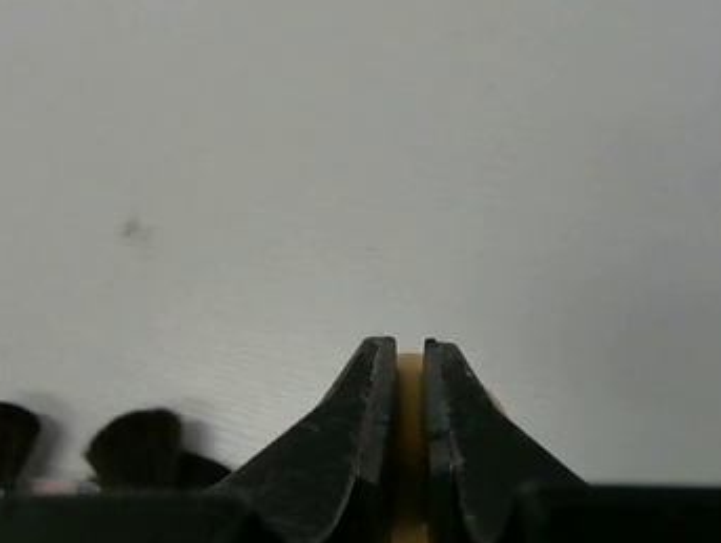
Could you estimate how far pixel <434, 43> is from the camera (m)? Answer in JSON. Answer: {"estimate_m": 0.393}
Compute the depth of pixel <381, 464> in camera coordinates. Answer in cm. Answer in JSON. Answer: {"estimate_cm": 9.3}
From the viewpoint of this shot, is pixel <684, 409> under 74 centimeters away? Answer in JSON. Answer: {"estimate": true}
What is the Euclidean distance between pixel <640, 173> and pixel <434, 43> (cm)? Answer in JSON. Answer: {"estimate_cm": 11.6}
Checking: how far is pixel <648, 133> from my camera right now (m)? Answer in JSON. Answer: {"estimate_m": 0.362}
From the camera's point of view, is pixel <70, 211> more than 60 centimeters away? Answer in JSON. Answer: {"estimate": false}
